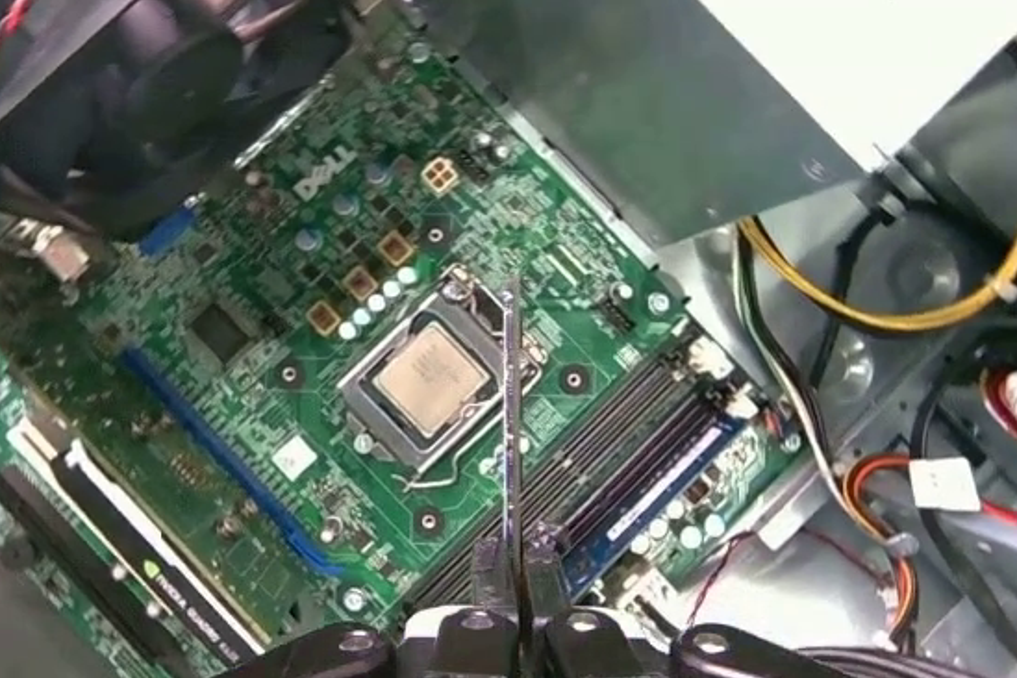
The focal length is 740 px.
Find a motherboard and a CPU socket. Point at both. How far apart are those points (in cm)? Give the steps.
Motherboard: pixel (226, 436), depth ≈ 27.1 cm
CPU socket: pixel (425, 386), depth ≈ 26.7 cm
Offset across the image ≈ 7.6 cm
Depth offset = 27.1 - 26.7 = 0.4 cm
Distance = √(offset across the image² + depth offset²) = √(7.6² + 0.4²) = 7.6 cm
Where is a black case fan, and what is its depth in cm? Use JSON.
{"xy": [149, 71], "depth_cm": 16.3}
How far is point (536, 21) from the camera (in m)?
0.21
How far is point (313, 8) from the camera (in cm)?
20.1
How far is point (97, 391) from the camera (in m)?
0.23
